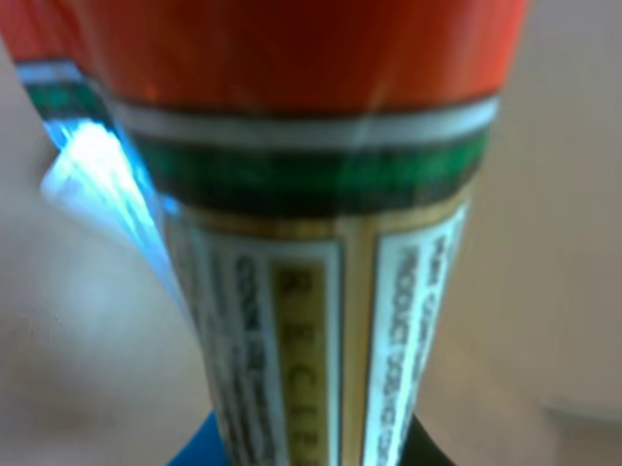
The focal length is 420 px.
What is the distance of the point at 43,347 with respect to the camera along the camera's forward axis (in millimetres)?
284

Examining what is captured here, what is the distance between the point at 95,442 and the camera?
29.4 cm

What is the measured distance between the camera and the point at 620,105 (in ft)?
0.867

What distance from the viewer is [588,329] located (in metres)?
0.492

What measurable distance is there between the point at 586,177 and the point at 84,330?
1.286 feet

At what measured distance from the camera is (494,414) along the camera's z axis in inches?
23.18

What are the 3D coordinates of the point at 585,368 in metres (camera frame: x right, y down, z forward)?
(0.387, 0.191, 0.579)

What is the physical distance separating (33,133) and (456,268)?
442 millimetres

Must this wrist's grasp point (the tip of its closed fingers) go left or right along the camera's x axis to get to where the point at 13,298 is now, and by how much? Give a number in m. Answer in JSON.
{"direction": "left", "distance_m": 0.196}

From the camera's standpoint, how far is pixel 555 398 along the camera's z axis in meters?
0.705

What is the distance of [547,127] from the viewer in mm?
300

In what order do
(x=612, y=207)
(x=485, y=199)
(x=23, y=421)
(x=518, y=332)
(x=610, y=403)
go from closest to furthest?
1. (x=23, y=421)
2. (x=612, y=207)
3. (x=485, y=199)
4. (x=518, y=332)
5. (x=610, y=403)

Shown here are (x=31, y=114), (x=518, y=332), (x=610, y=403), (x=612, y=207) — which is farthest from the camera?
(x=610, y=403)

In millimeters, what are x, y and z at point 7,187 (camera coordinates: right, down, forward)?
(-203, -31, 283)

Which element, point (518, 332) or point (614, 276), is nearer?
point (614, 276)

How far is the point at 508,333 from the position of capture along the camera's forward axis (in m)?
0.589

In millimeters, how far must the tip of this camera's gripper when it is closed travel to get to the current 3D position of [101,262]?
267

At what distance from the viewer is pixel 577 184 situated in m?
0.329

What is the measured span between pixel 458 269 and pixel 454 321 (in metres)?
0.094

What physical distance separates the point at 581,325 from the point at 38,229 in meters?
0.563

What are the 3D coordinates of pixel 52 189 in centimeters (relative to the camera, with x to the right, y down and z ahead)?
(-18.2, -3.1, 29.9)

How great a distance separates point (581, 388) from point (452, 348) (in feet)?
0.868

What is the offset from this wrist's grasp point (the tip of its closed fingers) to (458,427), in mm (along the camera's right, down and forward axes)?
(188, 217, 441)

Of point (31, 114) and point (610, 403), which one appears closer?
point (31, 114)

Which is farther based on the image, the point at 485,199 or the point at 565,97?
the point at 485,199

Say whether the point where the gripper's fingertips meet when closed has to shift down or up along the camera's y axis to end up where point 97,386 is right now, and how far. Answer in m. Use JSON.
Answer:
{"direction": "down", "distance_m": 0.074}

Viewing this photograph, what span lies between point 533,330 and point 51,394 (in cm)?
54.2
